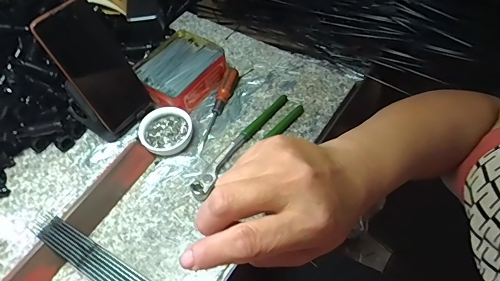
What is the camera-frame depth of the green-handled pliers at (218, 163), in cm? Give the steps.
Edges: (195, 199), (300, 104)
True span across the view ≈ 19.3 cm
Span in the image = √((300 − 195)² + (199 − 104)²) = 142 px
Focal length ≈ 360 px
Distance from the camera = focal length × true span / span in the image = 360 × 19.3 / 142 = 48.9 cm
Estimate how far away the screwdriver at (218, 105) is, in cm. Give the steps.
Edges: (235, 68), (196, 155)
True span across the view ≈ 13.9 cm
Span in the image = √((235 − 196)² + (155 − 68)²) = 95 px
Distance from the camera = focal length × true span / span in the image = 360 × 13.9 / 95 = 52.7 cm
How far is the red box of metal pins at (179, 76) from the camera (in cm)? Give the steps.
Edges: (153, 101), (221, 47)
True span across the view ≈ 13.5 cm
Span in the image = √((221 − 153)² + (101 − 47)²) = 87 px
Distance from the camera = focal length × true span / span in the image = 360 × 13.5 / 87 = 55.9 cm
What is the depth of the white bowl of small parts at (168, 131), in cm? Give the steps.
Edges: (137, 131), (192, 131)
True span across the view ≈ 7.7 cm
Span in the image = 192 − 137 = 55 px
Distance from the camera = focal length × true span / span in the image = 360 × 7.7 / 55 = 50.4 cm
